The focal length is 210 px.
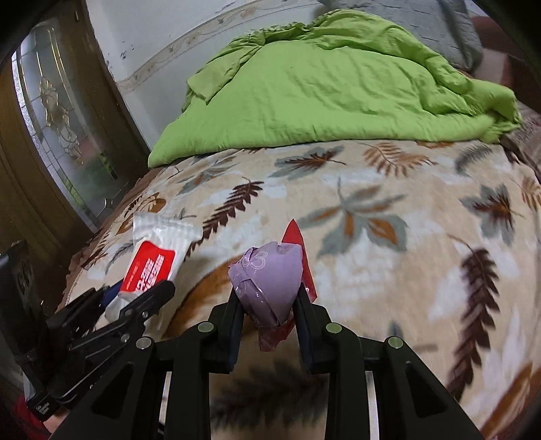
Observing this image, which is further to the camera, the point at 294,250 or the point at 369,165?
the point at 369,165

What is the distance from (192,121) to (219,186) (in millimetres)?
347

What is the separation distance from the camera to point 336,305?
0.176 m

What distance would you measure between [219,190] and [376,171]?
0.291 meters

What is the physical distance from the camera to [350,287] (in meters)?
0.185

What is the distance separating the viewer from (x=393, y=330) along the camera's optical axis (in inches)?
5.43

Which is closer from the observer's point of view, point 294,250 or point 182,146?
point 294,250

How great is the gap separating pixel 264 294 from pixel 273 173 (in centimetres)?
33.5

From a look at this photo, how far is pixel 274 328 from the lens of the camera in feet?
0.341

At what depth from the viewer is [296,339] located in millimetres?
163

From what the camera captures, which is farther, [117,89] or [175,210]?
[117,89]

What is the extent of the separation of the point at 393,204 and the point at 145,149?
1.256 meters

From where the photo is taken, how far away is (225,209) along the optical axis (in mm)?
352

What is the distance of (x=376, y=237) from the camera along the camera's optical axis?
0.218 m

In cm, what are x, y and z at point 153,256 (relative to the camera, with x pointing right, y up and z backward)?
(-10.3, -2.0, -16.7)

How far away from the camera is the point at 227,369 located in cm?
6.7

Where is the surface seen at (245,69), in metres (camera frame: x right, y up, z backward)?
(-0.066, 0.508, -0.493)

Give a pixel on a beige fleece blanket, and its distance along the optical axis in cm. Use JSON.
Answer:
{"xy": [422, 237], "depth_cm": 19.1}
